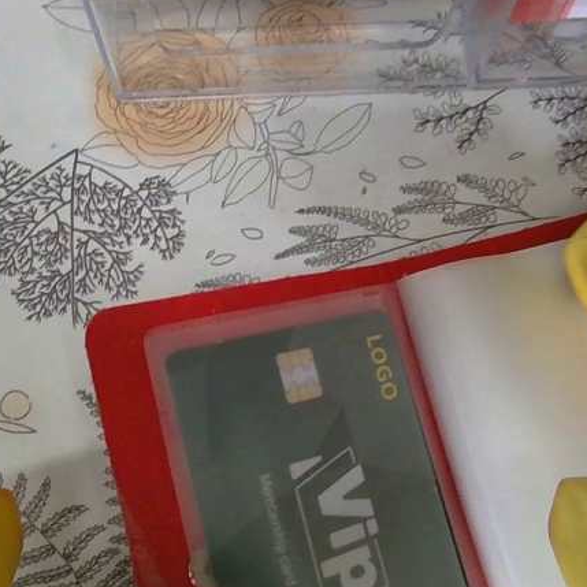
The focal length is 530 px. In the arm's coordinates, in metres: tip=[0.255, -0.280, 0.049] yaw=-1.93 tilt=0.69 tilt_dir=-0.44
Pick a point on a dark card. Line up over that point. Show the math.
Dark card: at (329, 534)
Where the gripper would land: (276, 497)
Error right in the image ≈ 0.011 m
Error up in the image ≈ -0.007 m
Image right, in the arm's axes = (cos(yaw), sin(yaw)) = (cos(-1.93), sin(-1.93)) = (-0.352, -0.936)
Image up, in the arm's axes = (-sin(yaw), cos(yaw)) = (0.936, -0.352)
Move = error right * image right + error up * image up = 0.011 * (-0.352, -0.936) + (-0.007) * (0.936, -0.352) = (-0.010, -0.008) m
Target = tip + move = (0.255, -0.280) + (-0.010, -0.008) = (0.245, -0.288) m
Distance to move = sqrt((-0.010)^2 + (-0.008)^2) = 0.013 m
Already lined up (within 0.02 m)? 0.013 < 0.02, so yes
